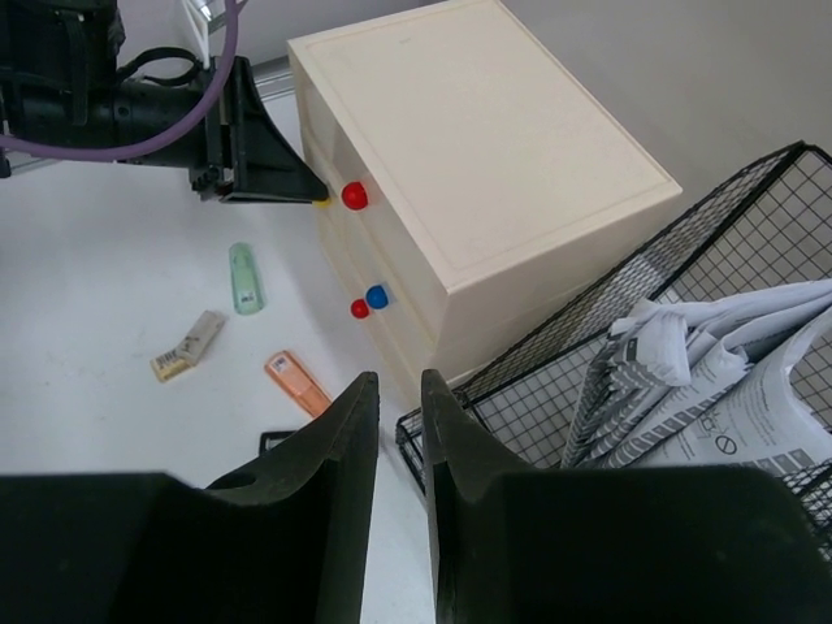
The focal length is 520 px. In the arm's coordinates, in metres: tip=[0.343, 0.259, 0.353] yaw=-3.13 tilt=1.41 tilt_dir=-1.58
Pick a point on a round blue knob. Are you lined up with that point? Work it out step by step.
Round blue knob: pixel (377, 298)
Spot straight below the gripper: (372, 538)
Offset right in the image ~ -0.004 m
Offset up in the image ~ 0.155 m
Image right, in the arm's axes = (cos(yaw), sin(yaw)) = (cos(-3.13), sin(-3.13)) = (-1.000, -0.012)
Image up, in the arm's axes = (-sin(yaw), cos(yaw)) = (0.012, -1.000)
Move = offset right * image right + offset up * image up = -0.004 * (-1.000, -0.012) + 0.155 * (0.012, -1.000) = (0.006, -0.155) m
New position = tip + move = (0.343, 0.259) + (0.006, -0.155) = (0.349, 0.104) m
Distance to move = sqrt(0.006**2 + (-0.155)**2) = 0.155 m
Lined up (within 0.02 m)? 0.155 >= 0.02, so no
